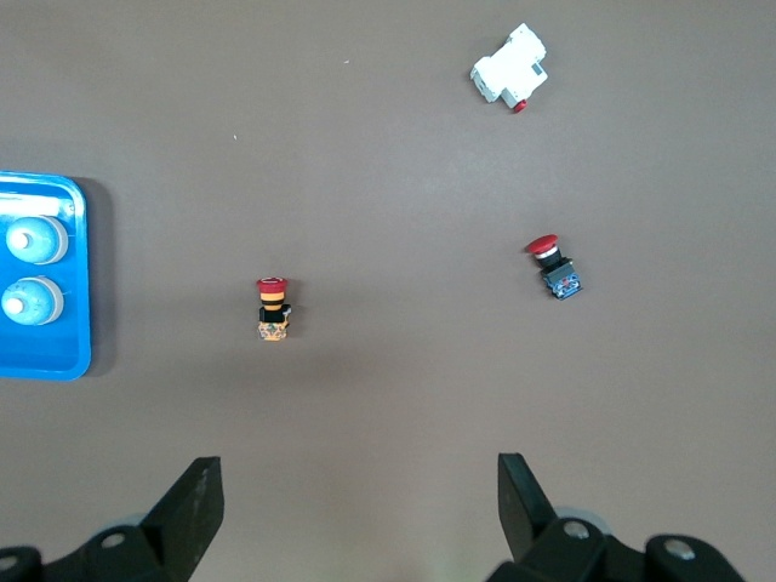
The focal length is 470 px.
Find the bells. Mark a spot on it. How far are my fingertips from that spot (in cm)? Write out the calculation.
Where the fingertips would meet: at (359, 463), depth ≈ 16.4 cm
Bells: at (35, 238), depth ≈ 57.0 cm
Forward = object depth - fingertip depth = 57.0 - 16.4 = 40.6 cm
Right of the fingertips ≈ -42.5 cm
Down from the fingertips ≈ -12.7 cm
Total distance = sqrt(forward^2 + right^2 + down^2) = sqrt(40.6^2 + (-42.5)^2 + (-12.7)^2) = 60.1 cm
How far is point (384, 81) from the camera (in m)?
0.577
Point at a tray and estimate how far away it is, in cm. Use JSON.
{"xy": [73, 352], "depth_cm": 62.8}
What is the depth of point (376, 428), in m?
0.646
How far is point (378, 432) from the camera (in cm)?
64.7
